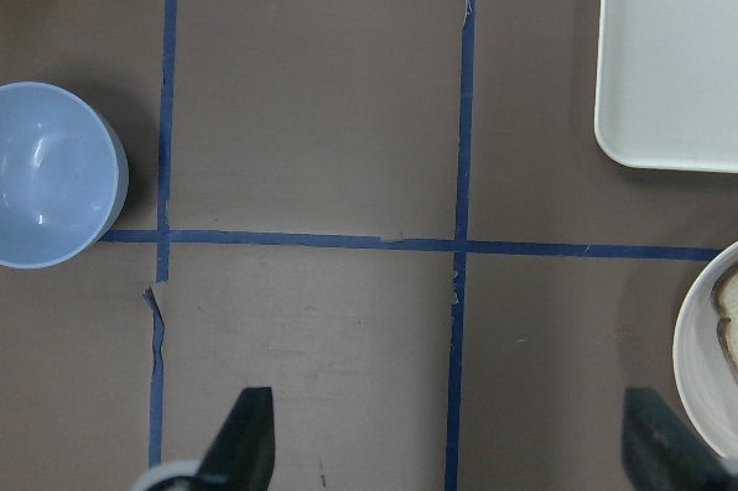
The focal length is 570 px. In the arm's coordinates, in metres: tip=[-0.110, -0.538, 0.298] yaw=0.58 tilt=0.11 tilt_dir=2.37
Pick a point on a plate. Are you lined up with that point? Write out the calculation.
Plate: at (708, 388)
Spot straight below the gripper: (424, 268)
Offset right in the picture ≈ 0.223 m
Offset up in the picture ≈ -0.095 m
Picture right, in the arm's axes = (cos(yaw), sin(yaw)) = (cos(0.58), sin(0.58)) = (0.836, 0.548)
Picture up, in the arm's axes = (-sin(yaw), cos(yaw)) = (-0.548, 0.836)
Move = offset right × picture right + offset up × picture up = 0.223 × (0.836, 0.548) + (-0.095) × (-0.548, 0.836) = (0.238, 0.043) m
Target = tip + move = (-0.110, -0.538) + (0.238, 0.043) = (0.128, -0.495) m
Distance to move = √(0.238² + 0.043²) = 0.242 m
Lined up (within 0.02 m)? 0.242 ≥ 0.02, so no
